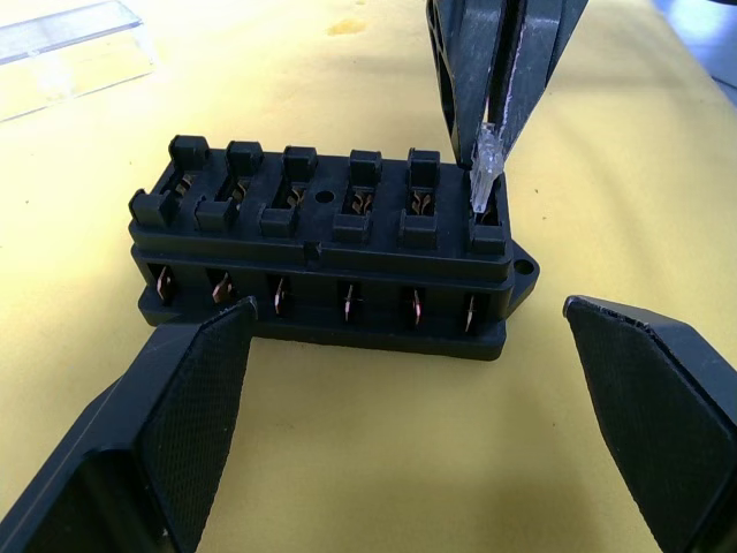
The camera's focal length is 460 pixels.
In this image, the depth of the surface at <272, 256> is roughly 0.108 m.
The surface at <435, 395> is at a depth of 0.110 m.
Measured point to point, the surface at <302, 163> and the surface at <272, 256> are 0.028 m apart.
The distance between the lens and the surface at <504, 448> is 0.100 m.
